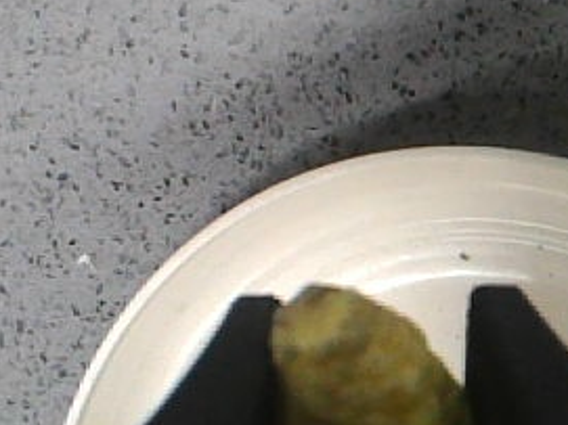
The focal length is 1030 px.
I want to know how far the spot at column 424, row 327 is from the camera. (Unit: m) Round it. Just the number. 0.23
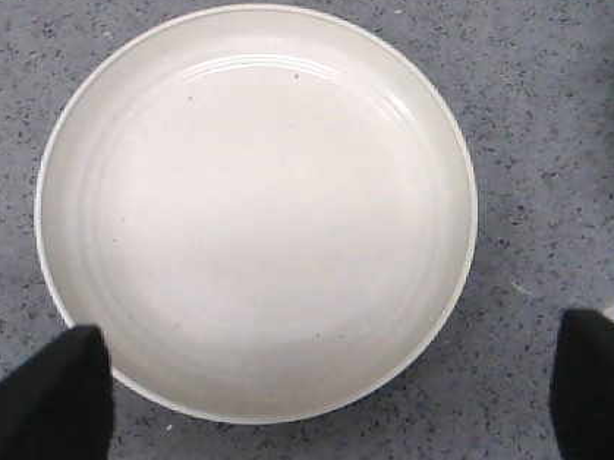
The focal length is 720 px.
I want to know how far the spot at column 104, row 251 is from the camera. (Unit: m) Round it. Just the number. 0.34
